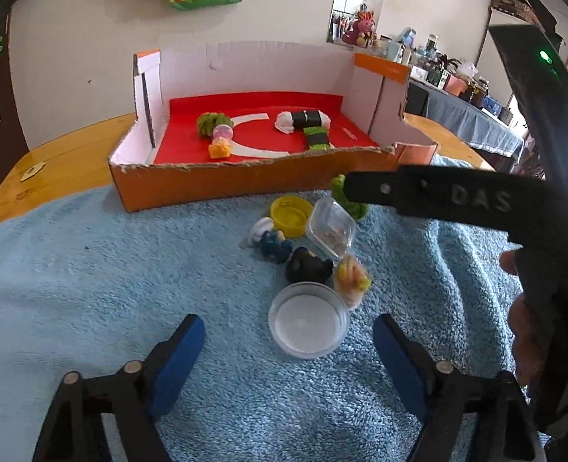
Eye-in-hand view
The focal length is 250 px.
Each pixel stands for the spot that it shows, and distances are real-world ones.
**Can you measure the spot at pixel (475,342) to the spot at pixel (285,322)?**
12.9 cm

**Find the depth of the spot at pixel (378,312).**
Depth: 13.0 cm.

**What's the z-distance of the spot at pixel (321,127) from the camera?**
28.1 cm from the camera.

